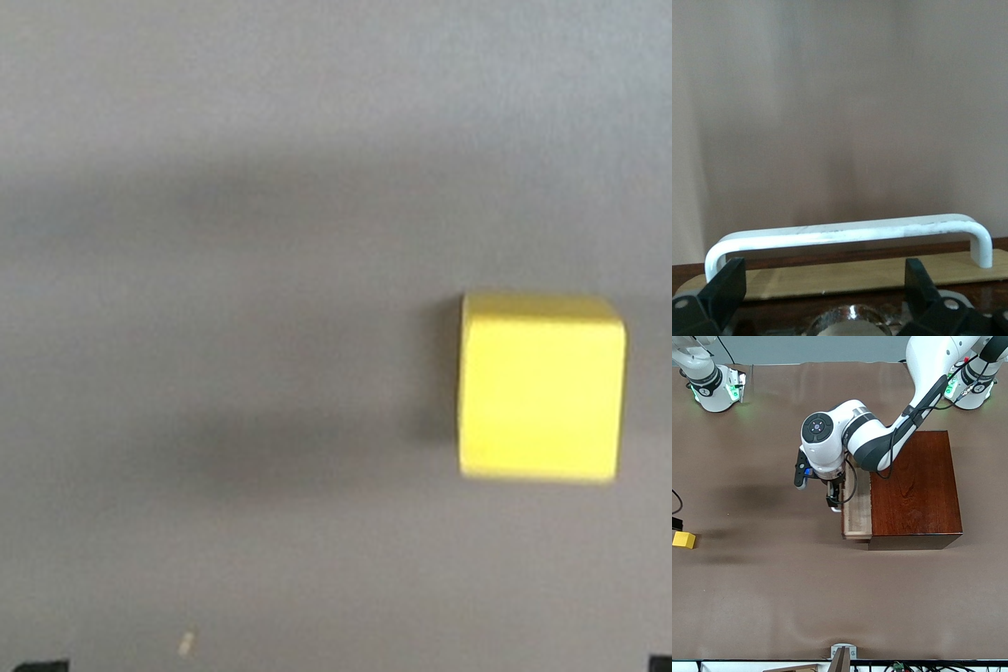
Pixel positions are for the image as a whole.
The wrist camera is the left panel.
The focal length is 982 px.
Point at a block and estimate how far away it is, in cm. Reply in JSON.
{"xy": [541, 385], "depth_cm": 29.7}
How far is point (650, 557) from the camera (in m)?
0.361
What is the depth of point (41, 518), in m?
0.365
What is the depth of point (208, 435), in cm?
35.6
